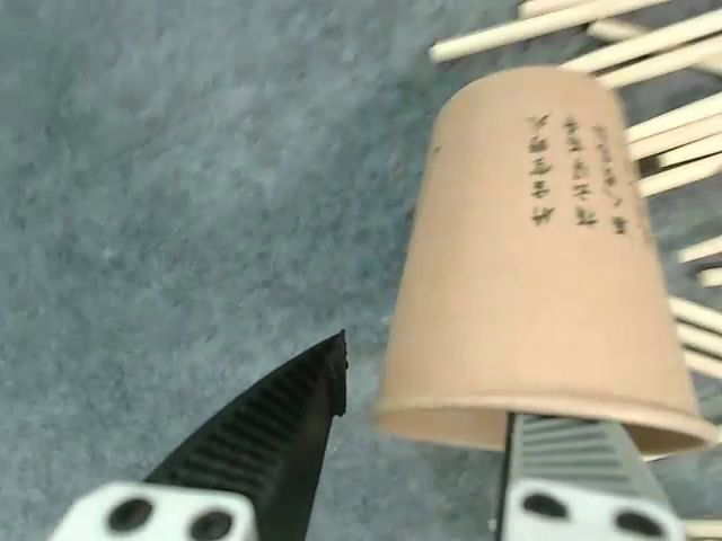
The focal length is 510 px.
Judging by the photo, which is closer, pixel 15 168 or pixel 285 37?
pixel 285 37

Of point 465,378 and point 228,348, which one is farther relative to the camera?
point 228,348

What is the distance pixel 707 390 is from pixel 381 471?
0.409ft

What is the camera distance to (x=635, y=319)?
0.100 m

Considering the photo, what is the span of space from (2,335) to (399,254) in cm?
18.9

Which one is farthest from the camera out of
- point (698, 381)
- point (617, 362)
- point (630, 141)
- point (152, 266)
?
point (152, 266)

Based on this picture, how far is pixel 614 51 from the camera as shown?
15.4 centimetres

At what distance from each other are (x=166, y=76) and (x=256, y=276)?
80 millimetres

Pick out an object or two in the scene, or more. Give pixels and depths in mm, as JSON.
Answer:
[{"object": "lettered cup", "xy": [530, 259], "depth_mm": 105}]

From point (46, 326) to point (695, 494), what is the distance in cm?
27.4

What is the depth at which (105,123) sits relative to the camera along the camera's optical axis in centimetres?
19.6

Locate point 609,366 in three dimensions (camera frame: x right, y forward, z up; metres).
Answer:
(0.045, 0.093, -0.018)

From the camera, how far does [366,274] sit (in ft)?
0.621

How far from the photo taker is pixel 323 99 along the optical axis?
176mm

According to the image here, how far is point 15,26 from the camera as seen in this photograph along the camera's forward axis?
19.3cm

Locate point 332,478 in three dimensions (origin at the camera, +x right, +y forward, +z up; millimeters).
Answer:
(-12, 218, -89)

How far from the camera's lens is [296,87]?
177 millimetres

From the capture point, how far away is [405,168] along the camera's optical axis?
0.177 meters
